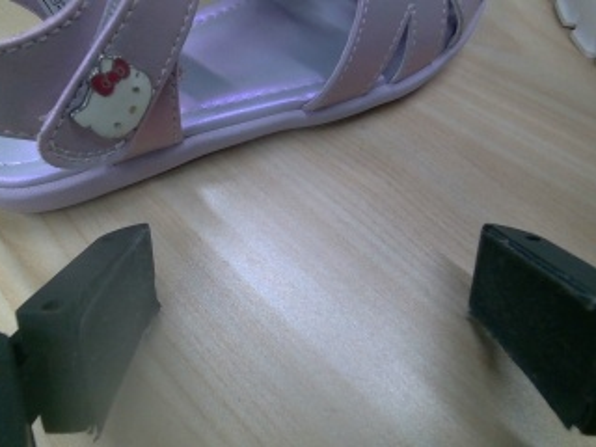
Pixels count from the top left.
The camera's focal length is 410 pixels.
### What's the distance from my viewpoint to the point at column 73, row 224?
0.111 metres

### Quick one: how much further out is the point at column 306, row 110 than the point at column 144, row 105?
0.036 metres

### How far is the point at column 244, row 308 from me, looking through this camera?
0.102 metres

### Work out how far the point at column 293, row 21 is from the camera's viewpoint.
0.135 metres

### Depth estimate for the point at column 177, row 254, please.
0.108 metres

